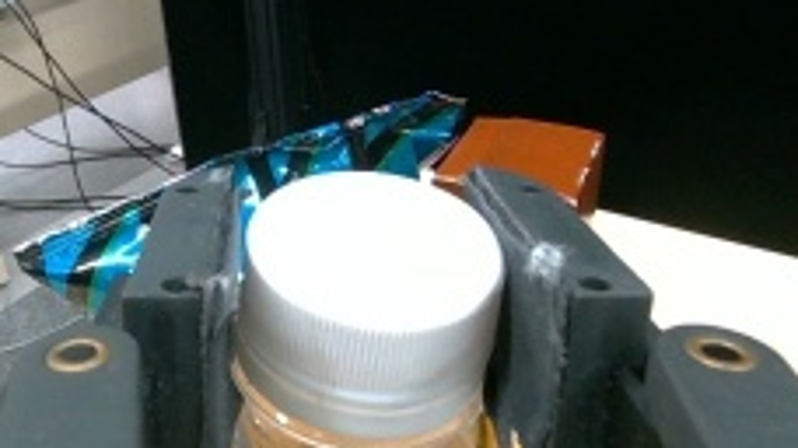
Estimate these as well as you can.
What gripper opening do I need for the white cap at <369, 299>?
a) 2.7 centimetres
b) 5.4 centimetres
a
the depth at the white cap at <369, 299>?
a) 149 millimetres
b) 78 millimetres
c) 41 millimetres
b
